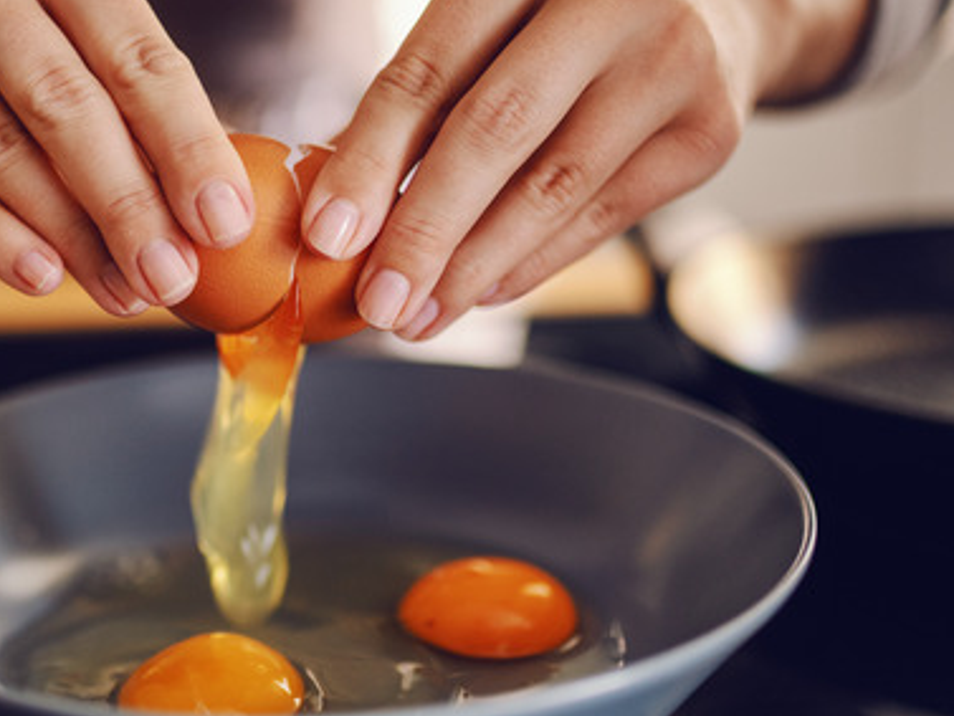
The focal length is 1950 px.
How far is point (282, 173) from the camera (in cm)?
42.6
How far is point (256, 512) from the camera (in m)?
0.456
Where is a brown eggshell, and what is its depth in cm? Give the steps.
Location: (254, 256)
Edges: (221, 332), (284, 145)
Span in the image = √((284 − 221)² + (332 − 145)²) = 197 px
True span ≈ 4.3 cm
Depth = focal length × true span / span in the image = 1950 × 4.3 / 197 = 42.6 cm
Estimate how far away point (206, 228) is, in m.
0.409
